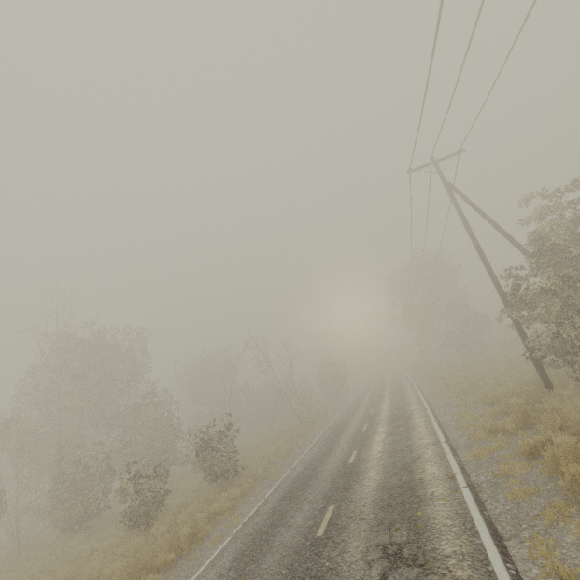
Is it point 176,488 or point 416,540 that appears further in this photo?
point 176,488

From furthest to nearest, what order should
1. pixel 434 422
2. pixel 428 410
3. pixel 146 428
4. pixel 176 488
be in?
pixel 146 428, pixel 176 488, pixel 428 410, pixel 434 422

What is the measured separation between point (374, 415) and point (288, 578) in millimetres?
14974

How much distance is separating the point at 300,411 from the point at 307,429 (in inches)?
92.3

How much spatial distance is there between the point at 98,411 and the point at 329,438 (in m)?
16.6

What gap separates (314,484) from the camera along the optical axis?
11137 mm

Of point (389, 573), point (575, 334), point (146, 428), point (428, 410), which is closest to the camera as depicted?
point (389, 573)

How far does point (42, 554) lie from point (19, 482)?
5731 mm

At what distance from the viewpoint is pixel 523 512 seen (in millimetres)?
6005

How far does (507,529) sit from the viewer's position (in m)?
5.65

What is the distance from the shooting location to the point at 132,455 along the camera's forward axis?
70.5 ft

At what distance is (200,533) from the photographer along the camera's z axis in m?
10.6

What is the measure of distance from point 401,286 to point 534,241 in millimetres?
28686

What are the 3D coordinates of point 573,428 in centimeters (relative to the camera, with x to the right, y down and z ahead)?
(732, 358, 767)

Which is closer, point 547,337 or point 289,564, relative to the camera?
point 289,564

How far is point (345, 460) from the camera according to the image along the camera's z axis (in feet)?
41.0

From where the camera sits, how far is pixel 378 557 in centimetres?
584

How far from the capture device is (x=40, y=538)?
19.7 m

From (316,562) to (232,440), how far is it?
12.9 metres

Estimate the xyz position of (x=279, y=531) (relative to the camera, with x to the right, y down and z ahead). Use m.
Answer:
(-0.29, 6.85, 8.40)

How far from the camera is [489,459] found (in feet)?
28.4

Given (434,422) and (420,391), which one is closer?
(434,422)

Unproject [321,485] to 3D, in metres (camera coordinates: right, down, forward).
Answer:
(1.15, 7.07, 10.75)
